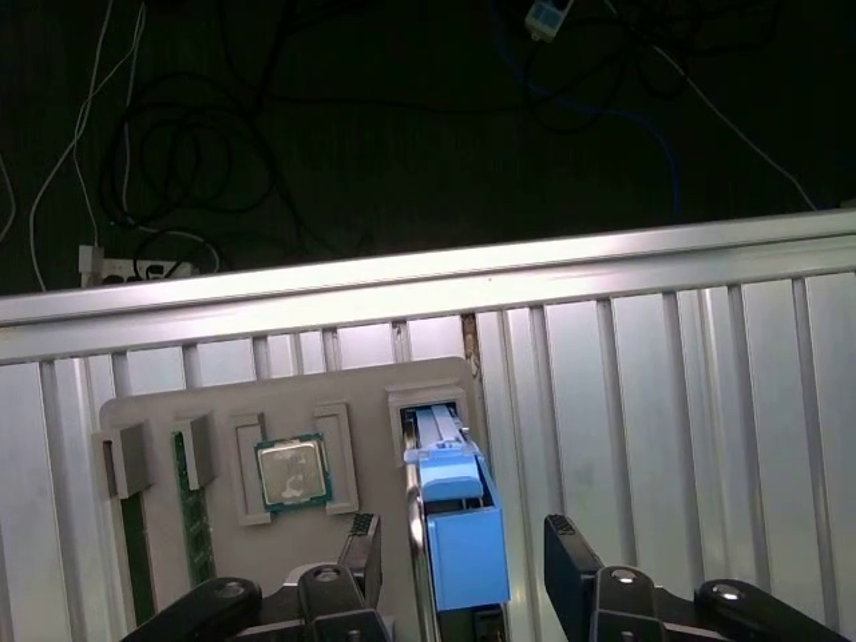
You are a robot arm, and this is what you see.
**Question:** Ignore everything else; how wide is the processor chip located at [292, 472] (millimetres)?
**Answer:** approximately 36 millimetres

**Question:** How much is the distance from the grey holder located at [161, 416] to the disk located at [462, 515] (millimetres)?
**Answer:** approximately 212 millimetres

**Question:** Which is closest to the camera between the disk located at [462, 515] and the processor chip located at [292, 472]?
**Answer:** the disk

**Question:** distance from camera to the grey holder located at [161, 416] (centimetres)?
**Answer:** approximately 28.9 centimetres

